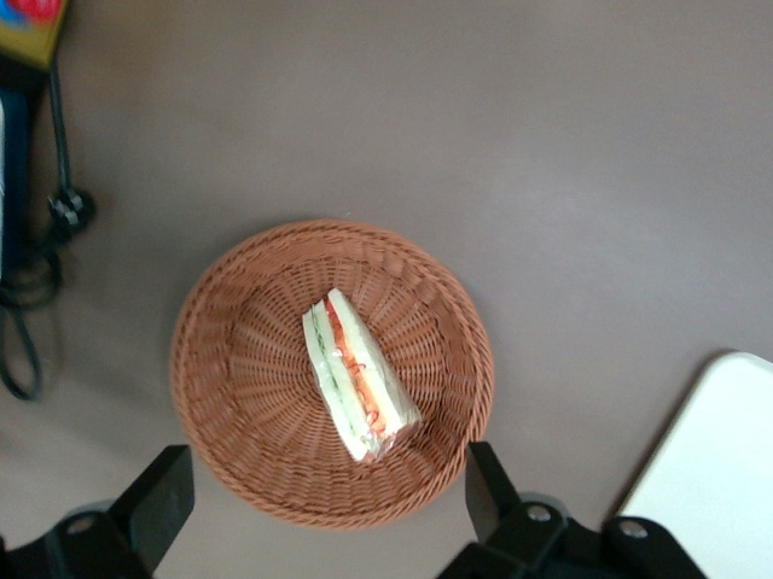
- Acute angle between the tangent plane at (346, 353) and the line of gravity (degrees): 48
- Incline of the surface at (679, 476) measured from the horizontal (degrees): 0
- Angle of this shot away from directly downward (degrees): 9
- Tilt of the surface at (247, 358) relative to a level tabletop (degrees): 1
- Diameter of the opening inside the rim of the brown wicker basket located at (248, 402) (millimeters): 274
